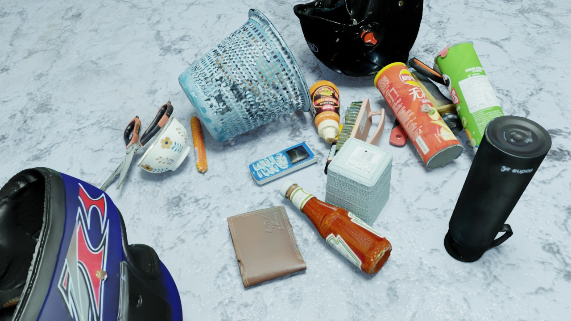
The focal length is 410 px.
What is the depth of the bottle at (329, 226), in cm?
65.1
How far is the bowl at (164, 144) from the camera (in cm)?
76.9
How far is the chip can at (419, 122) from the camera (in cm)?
76.6
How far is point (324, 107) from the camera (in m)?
0.78
